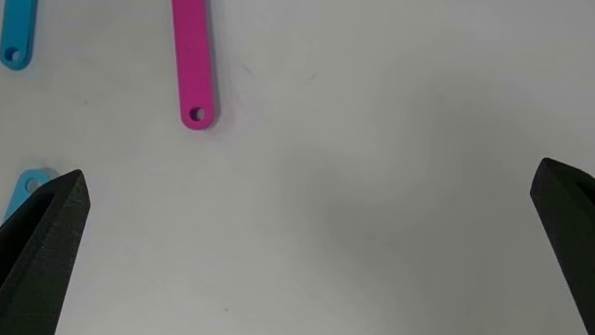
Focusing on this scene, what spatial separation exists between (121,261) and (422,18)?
236 millimetres

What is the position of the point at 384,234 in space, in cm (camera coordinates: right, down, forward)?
(5.0, 3.9, 33.6)

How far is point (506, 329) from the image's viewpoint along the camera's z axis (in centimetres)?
32.2

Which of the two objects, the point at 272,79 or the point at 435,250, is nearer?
the point at 435,250

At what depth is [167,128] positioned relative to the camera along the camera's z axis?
0.35 m

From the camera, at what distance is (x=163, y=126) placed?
355 mm

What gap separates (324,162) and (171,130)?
0.313 feet

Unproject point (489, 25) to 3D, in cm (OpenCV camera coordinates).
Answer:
(11.7, -8.6, 36.8)

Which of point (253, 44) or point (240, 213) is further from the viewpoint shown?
point (253, 44)

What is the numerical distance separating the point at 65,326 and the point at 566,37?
34.5 cm

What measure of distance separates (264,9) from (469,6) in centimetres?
12.7

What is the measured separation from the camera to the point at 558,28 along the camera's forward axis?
1.206ft

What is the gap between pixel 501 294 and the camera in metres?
0.33

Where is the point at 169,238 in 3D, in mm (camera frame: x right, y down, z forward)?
(-76, 42, 337)

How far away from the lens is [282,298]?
328mm

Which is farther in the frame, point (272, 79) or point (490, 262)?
point (272, 79)

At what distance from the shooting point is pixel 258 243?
33.6 centimetres

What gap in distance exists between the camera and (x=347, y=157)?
34.8 centimetres

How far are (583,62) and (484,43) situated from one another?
0.06 m

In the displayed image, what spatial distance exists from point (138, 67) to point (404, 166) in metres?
0.18

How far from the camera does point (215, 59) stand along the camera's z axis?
365 mm
